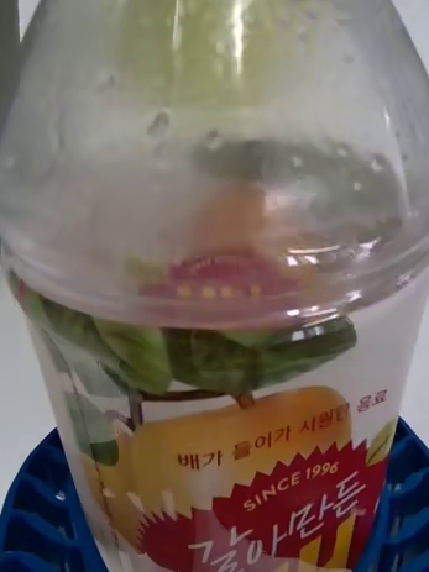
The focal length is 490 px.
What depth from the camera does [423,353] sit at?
283 mm

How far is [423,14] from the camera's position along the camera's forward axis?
62.2 centimetres

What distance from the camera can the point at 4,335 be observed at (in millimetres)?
251

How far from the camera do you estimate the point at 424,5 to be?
0.64 m
